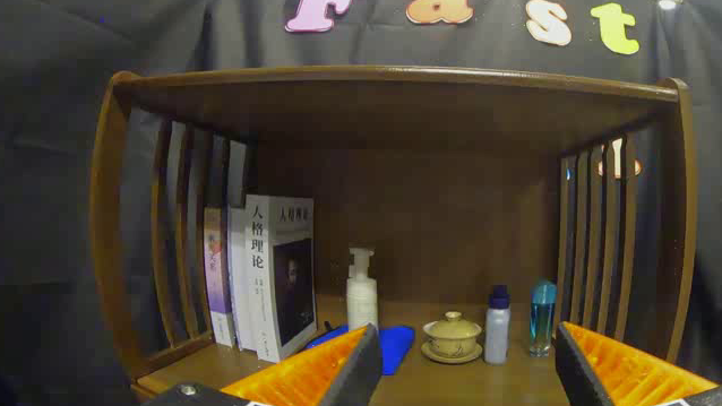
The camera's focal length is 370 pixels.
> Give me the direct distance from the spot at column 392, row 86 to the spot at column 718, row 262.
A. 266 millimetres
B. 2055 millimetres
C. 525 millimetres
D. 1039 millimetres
D.
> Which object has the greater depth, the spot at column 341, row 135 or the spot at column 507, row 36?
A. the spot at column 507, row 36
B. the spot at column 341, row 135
A.
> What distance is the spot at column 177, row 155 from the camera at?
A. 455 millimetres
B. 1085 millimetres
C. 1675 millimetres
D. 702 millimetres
A.
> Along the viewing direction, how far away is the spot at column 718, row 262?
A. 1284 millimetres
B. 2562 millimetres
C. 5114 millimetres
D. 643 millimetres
D.
